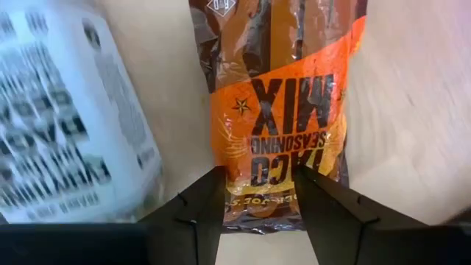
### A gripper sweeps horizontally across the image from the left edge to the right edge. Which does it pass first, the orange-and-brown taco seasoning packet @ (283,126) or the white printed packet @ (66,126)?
the white printed packet

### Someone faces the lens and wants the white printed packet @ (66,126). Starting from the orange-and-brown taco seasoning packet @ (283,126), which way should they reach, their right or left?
right

